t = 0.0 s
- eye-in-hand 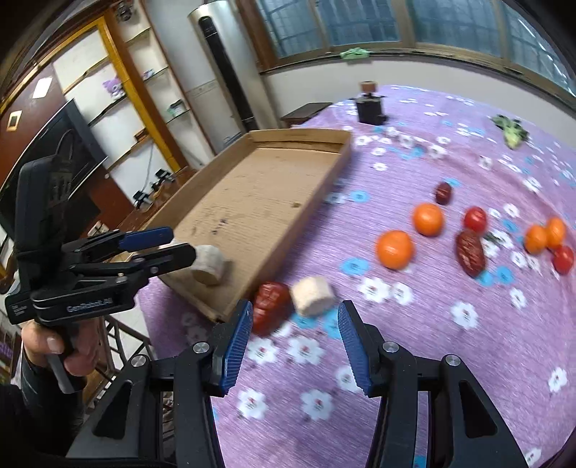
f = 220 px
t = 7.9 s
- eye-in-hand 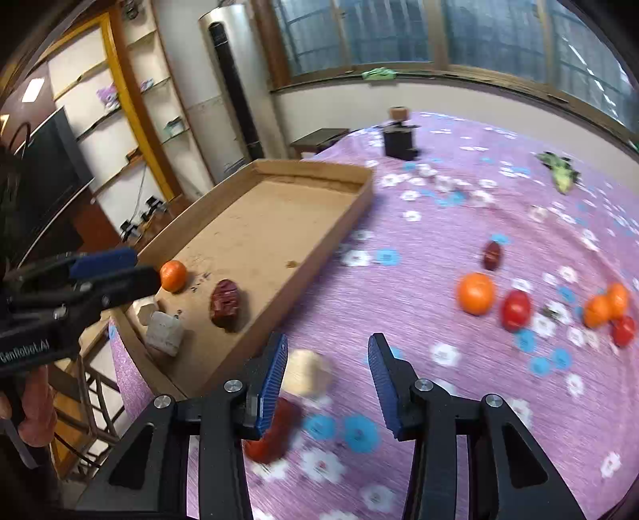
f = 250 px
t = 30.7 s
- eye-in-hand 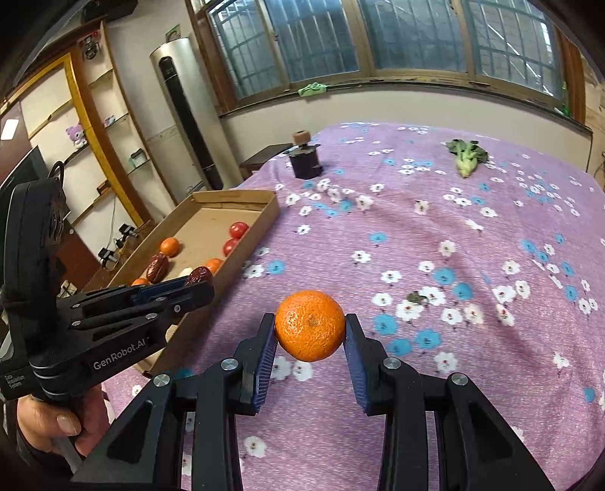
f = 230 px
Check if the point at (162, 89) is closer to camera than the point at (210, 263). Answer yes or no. No.
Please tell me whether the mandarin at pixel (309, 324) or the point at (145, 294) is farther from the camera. point at (145, 294)
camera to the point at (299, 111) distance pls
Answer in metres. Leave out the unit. 1.378
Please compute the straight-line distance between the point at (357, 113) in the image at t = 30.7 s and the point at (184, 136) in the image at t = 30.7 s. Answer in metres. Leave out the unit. 1.373
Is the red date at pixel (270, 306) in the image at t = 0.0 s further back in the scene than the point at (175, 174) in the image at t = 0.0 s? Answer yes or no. No.
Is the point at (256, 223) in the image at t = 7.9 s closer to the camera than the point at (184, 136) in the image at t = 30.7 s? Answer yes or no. Yes.
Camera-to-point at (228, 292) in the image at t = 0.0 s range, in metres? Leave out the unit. 0.210
